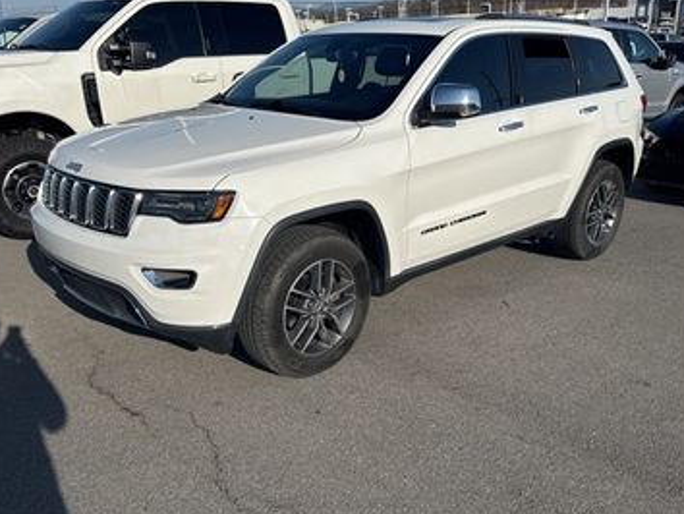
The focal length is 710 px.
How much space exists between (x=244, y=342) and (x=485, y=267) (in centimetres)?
278

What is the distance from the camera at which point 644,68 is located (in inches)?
470

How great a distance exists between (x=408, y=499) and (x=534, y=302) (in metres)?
2.55

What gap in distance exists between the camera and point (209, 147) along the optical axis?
373 cm

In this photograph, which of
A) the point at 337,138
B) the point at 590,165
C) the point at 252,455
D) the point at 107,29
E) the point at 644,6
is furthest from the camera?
the point at 644,6

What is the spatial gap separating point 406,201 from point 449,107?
0.57 metres

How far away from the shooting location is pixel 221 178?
3.35 metres

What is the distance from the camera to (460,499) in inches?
114

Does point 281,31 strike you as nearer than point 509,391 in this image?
No

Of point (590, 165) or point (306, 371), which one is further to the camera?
point (590, 165)

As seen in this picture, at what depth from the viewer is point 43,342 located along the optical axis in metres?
4.51

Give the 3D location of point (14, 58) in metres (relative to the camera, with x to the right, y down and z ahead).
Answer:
(-2.93, -1.76, 6.47)

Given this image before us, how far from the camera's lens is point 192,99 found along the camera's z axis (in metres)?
7.36

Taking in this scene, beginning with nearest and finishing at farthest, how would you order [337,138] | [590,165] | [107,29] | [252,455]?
[252,455]
[337,138]
[590,165]
[107,29]

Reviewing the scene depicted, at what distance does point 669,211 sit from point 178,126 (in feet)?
19.4

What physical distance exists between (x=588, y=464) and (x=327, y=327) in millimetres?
1573

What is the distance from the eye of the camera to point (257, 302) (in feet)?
11.8

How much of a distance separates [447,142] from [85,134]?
220cm

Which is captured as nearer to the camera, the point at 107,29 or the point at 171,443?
the point at 171,443

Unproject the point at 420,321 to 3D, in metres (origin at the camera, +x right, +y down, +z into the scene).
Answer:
(0.52, 0.43, 4.74)

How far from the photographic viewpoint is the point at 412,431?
3.40 metres

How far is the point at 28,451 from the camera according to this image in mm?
3306

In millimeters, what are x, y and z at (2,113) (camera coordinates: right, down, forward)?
(-2930, -1239, 6227)
